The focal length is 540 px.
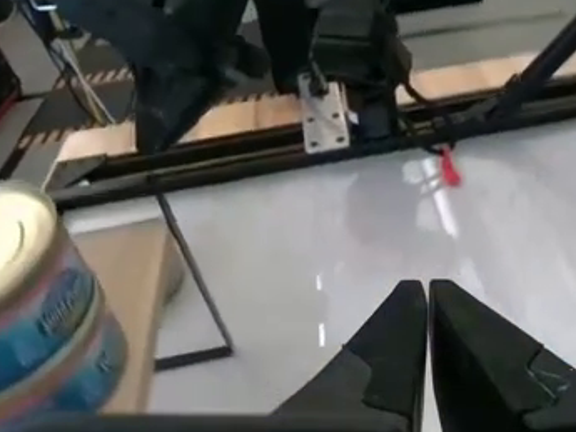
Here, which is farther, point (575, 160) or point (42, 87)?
point (42, 87)

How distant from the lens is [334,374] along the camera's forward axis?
67mm

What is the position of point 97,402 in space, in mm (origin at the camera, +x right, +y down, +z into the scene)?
(-82, 82, 255)

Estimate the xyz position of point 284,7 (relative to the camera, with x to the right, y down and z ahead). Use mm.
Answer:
(-3, -337, 877)

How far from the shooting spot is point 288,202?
22.83 inches

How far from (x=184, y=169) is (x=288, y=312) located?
0.251m

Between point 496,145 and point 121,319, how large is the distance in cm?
44.2

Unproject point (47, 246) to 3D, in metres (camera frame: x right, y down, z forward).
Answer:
(-0.091, 0.011, 0.226)

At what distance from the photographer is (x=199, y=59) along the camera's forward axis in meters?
0.379

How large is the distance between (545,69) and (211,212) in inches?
15.43

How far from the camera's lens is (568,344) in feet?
1.260

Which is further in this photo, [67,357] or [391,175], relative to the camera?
[391,175]

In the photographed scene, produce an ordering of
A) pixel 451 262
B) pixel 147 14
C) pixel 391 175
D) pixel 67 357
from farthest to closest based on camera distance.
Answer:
pixel 391 175, pixel 451 262, pixel 147 14, pixel 67 357

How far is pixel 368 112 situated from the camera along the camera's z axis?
58.9 centimetres

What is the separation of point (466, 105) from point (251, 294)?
0.343 metres

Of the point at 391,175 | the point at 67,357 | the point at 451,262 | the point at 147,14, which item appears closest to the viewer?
the point at 67,357

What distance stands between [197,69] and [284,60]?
57.1cm

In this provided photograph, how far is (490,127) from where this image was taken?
1.940ft

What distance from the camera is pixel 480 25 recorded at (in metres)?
2.637

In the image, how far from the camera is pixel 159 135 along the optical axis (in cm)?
40.8

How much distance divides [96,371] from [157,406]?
199mm

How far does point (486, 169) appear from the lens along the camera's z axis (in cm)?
55.2

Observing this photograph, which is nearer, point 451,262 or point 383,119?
point 451,262
